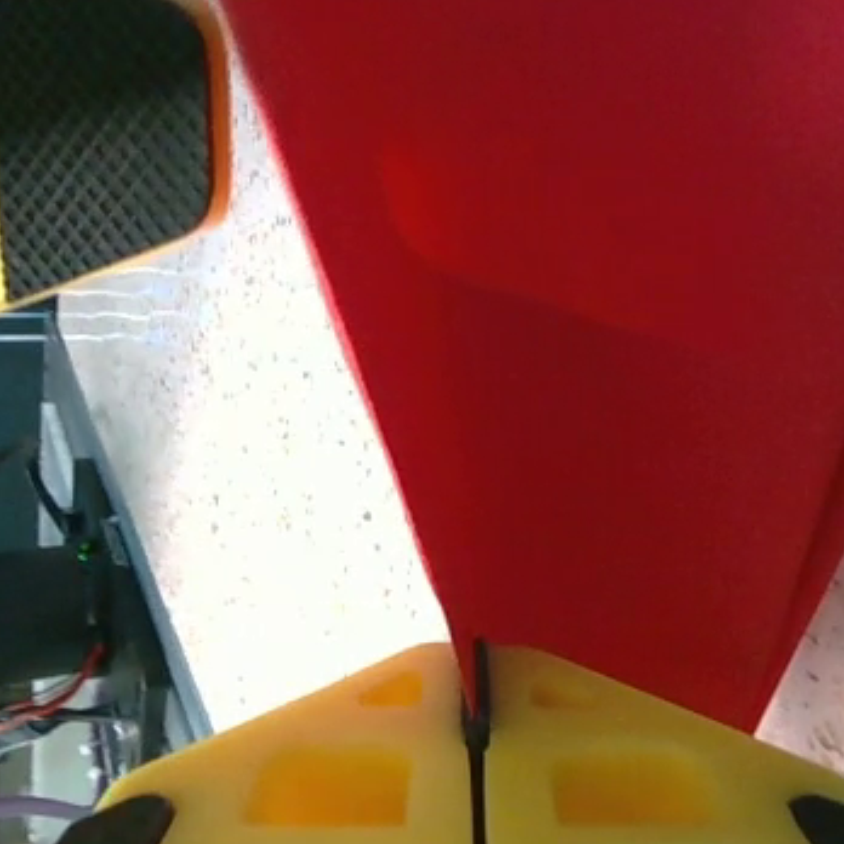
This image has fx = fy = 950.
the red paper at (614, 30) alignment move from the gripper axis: Right 1.3 cm and up 5.9 cm.
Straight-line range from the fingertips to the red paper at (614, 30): 6.6 cm.
